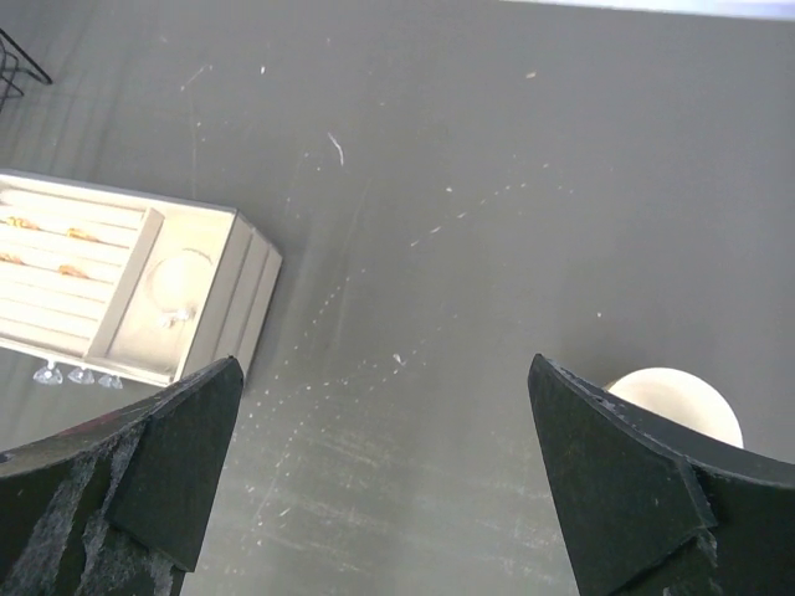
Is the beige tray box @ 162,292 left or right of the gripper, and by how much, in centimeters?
left 17.8 centimeters

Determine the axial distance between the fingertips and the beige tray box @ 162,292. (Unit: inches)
6.6 inches

